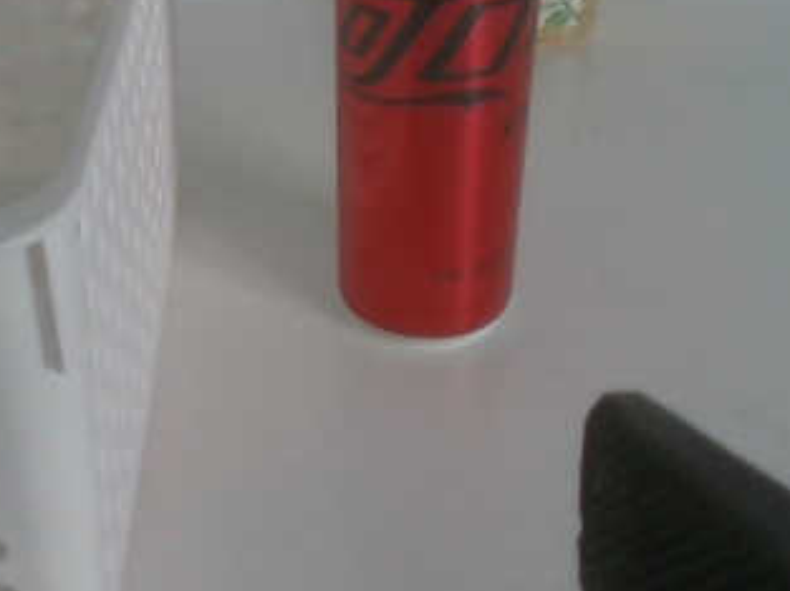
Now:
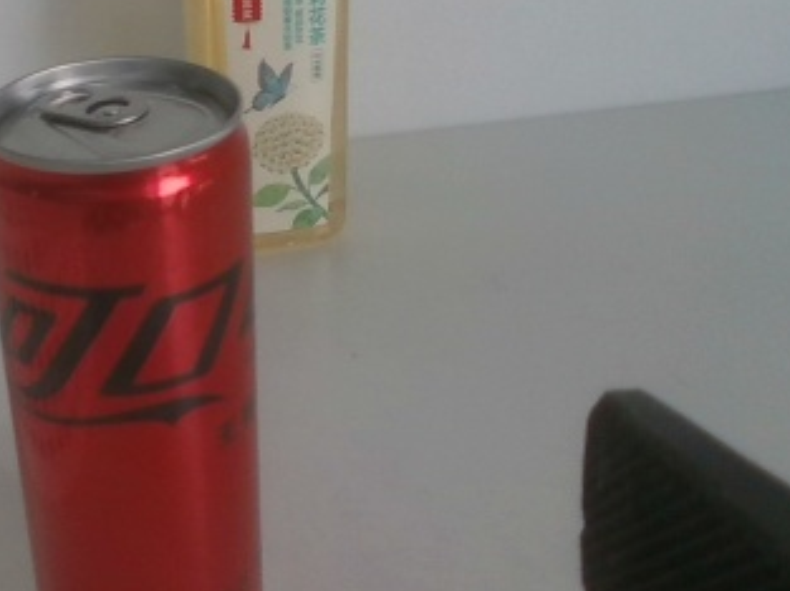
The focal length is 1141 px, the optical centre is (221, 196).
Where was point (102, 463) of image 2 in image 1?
[408, 135]
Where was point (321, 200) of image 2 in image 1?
[574, 3]
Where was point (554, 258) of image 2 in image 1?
[787, 65]
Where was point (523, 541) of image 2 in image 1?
[730, 264]
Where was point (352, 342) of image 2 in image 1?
[591, 117]
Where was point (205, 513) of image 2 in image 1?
[478, 187]
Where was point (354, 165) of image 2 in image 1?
out of view
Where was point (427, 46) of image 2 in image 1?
out of view
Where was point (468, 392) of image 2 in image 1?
[693, 160]
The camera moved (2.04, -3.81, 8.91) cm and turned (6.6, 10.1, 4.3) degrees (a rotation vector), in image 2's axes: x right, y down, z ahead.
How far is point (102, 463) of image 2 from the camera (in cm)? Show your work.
Same point in image 1: (408, 135)
Lens distortion: small
With the camera's turn undone = (408, 135) rotated by (-6.6, -10.1, -4.3) degrees = (205, 261)
Parallax in y = 261 − 463 = -202 px
Pixels from centre = 261 − 196 = 65 px
Depth = (focal length × move down − pixels from centre × move ahead) ÷ parallax = (1141 × (-3.81) − 65 × 8.91) ÷ (-202) = (-4347.21 − 579.15) ÷ (-202) = -4926.36 ÷ (-202) = 24.4 cm
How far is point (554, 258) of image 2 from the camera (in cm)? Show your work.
Same point in image 1: (787, 65)
Lens distortion: small
With the camera's turn undone = (787, 65) rotated by (-6.6, -10.1, -4.3) degrees = (545, 170)
Parallax in y = 170 − 258 = -88 px
Pixels from centre = 170 − 196 = -26 px
Depth = (focal length × move down − pixels from centre × move ahead) ÷ parallax = (1141 × (-3.81) − (-26) × 8.91) ÷ (-88) = (-4347.21 − (-231.66)) ÷ (-88) = -4115.55 ÷ (-88) = 46.8 cm
